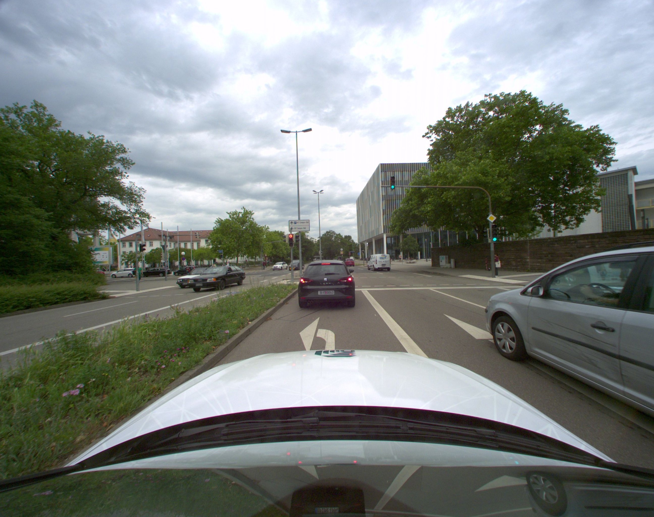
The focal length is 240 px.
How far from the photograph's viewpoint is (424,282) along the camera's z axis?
13.8m

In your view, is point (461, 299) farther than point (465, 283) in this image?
No

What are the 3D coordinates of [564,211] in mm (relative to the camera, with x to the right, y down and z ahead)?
(20958, -3998, 22013)

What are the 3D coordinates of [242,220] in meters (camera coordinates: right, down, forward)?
(-17.80, -7.19, 48.94)

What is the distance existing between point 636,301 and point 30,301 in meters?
17.0

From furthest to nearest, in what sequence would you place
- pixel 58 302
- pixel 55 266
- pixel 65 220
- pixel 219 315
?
pixel 65 220
pixel 55 266
pixel 58 302
pixel 219 315

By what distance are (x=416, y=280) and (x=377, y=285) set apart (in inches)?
145

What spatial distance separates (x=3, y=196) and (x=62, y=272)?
6261 millimetres

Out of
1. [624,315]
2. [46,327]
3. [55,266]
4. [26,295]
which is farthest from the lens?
[55,266]

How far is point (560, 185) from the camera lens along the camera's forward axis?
19.6 metres

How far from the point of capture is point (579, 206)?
21.4m

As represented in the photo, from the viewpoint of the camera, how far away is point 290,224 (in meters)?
20.4

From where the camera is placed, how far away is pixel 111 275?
129 ft

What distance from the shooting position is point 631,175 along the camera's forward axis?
3609 centimetres

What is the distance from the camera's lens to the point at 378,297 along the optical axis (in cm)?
915

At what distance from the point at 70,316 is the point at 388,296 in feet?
35.6

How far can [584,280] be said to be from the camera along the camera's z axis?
8.54 feet

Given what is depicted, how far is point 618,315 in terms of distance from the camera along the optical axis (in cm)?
218

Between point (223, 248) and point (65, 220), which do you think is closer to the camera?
point (65, 220)

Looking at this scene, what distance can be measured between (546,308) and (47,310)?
1602cm

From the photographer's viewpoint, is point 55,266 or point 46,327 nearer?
point 46,327

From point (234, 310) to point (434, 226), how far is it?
19135 millimetres

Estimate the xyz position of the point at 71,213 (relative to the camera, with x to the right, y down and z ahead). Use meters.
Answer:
(-26.55, -4.37, 24.98)
